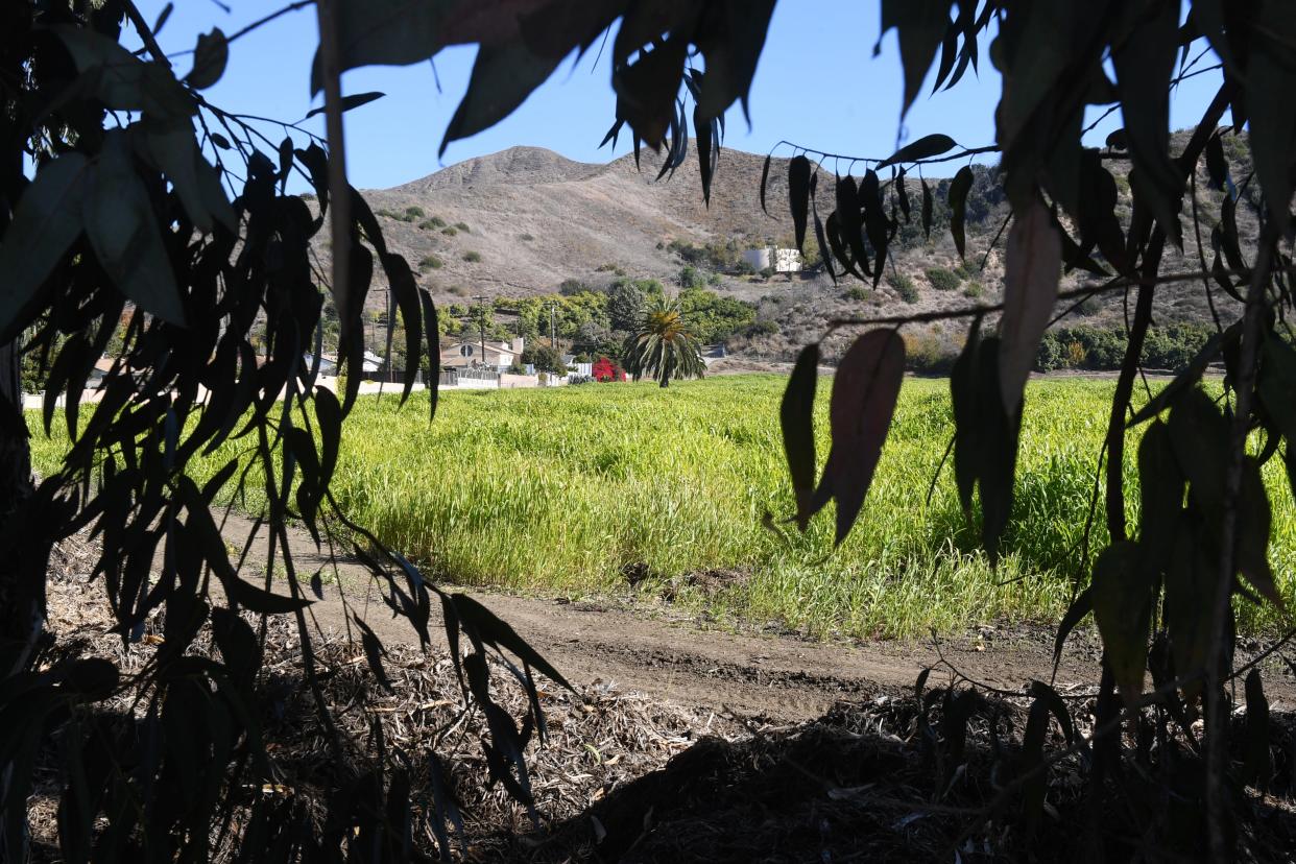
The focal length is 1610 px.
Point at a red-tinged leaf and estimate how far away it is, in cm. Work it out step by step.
Location: (1026, 295)
Endpoints: (1010, 412), (1038, 199)
Apparent span = √((1038 - 1010)² + (412 - 199)²) = 215 px
Physical span ≈ 12.0 cm
Distance = focal length · physical span / apparent span = 1610 · 12.0 / 215 = 89.9 cm
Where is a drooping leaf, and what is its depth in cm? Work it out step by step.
Location: (994, 451)
Endpoints: (991, 337), (997, 562)
Apparent span = √((997 - 991)² + (562 - 337)²) = 225 px
Physical span ≈ 15.8 cm
Distance = focal length · physical span / apparent span = 1610 · 15.8 / 225 = 113.1 cm
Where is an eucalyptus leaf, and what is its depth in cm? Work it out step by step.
Location: (128, 231)
Endpoints: (105, 135), (170, 321)
Apparent span = √((170 - 105)² + (321 - 135)²) = 197 px
Physical span ≈ 13.9 cm
Distance = focal length · physical span / apparent span = 1610 · 13.9 / 197 = 113.6 cm
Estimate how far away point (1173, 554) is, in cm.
117.0
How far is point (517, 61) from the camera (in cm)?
93.7
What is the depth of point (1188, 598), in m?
1.151
